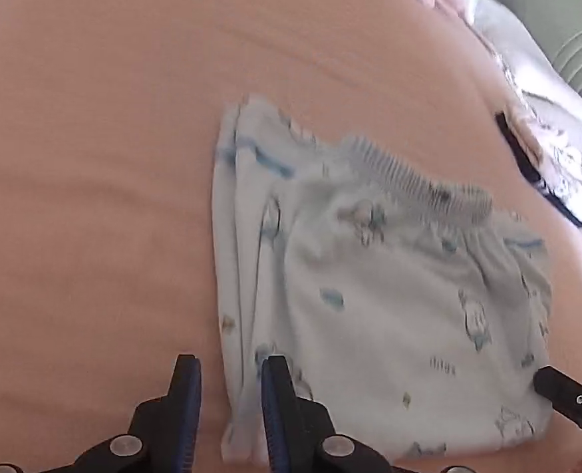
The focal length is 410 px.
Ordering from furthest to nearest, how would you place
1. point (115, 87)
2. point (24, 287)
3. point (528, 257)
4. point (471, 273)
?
1. point (528, 257)
2. point (471, 273)
3. point (115, 87)
4. point (24, 287)

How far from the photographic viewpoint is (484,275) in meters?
0.241

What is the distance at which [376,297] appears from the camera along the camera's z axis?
0.596ft

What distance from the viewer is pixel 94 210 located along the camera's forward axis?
0.147m

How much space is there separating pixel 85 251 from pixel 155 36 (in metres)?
0.159

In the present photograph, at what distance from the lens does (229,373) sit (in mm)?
138

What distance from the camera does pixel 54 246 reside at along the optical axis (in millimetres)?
131

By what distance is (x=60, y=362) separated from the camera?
11.3 centimetres

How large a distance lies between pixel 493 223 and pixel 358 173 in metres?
0.129

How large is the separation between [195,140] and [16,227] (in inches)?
3.87

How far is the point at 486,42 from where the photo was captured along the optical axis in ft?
2.699

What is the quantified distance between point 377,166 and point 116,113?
135 mm

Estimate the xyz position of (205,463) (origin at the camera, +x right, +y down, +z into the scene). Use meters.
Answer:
(-0.027, 0.078, 0.123)

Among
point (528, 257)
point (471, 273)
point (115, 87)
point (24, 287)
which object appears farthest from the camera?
point (528, 257)

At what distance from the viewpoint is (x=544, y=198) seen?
463 millimetres

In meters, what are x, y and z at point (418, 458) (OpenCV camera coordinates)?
(0.061, 0.098, 0.159)

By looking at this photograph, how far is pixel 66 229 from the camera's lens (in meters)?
0.137

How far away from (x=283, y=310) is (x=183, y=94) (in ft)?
0.433

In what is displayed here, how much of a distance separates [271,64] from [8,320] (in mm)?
234

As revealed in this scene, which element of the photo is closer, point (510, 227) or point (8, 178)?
point (8, 178)

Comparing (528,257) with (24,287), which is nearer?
(24,287)

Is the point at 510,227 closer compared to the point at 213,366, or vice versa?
the point at 213,366

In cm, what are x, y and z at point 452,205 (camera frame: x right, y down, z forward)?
(9.9, -2.0, 23.5)
